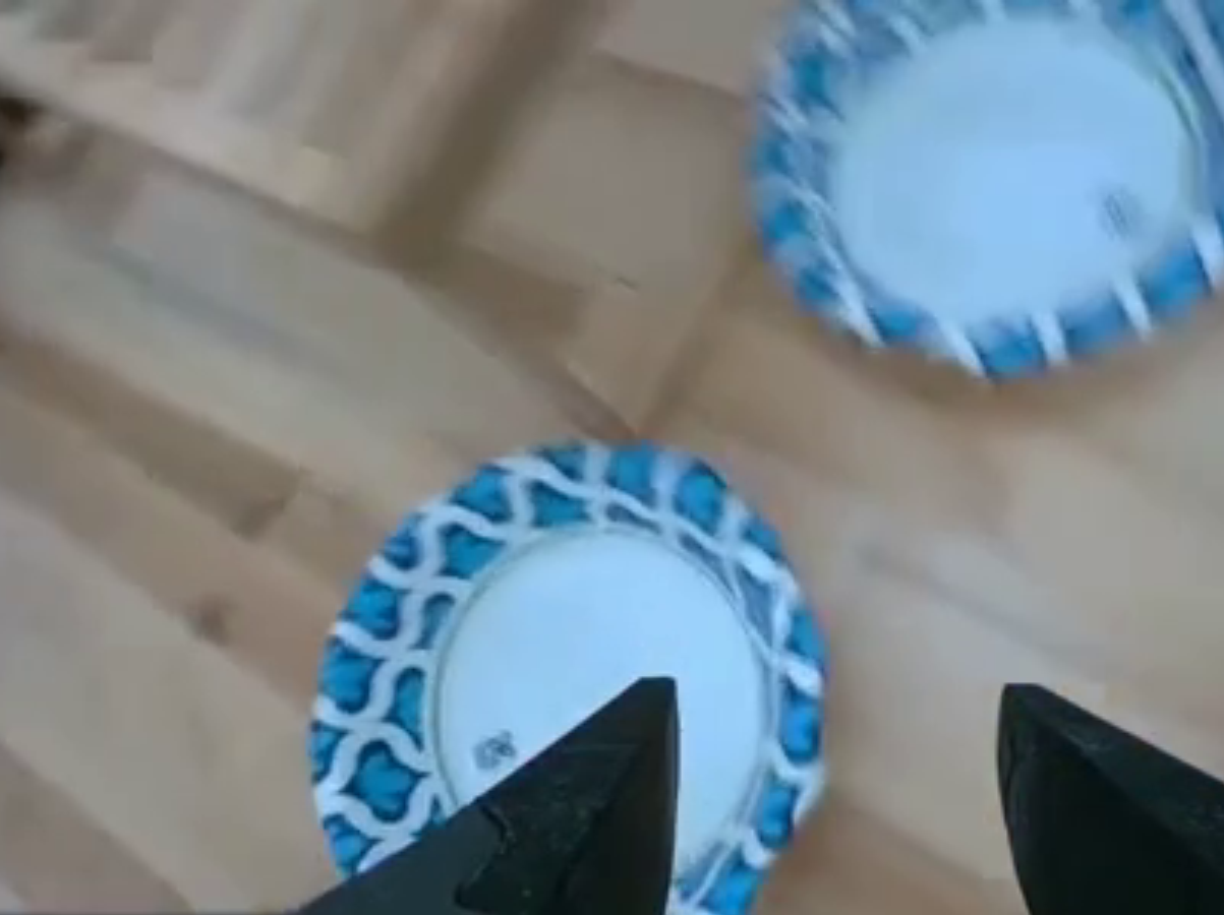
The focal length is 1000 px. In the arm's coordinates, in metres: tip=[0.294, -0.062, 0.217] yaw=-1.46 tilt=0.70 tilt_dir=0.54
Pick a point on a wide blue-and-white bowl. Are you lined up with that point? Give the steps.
Wide blue-and-white bowl: at (563, 687)
Going straight down, the gripper lands at: (1024, 794)
Gap right in the picture ≈ -0.164 m
Gap up in the picture ≈ 0.040 m
Picture right, in the arm's axes = (cos(yaw), sin(yaw)) = (cos(-1.46), sin(-1.46)) = (0.111, -0.994)
Picture up, in the arm's axes = (-sin(yaw), cos(yaw)) = (0.994, 0.111)
Move = gap right × picture right + gap up × picture up = -0.164 × (0.111, -0.994) + 0.040 × (0.994, 0.111) = (0.022, 0.167) m
Target = tip + move = (0.294, -0.062) + (0.022, 0.167) = (0.316, 0.105) m
Length of the move = √(0.022² + 0.167²) = 0.168 m
Lined up (within 0.02 m)? 0.168 ≥ 0.02, so no
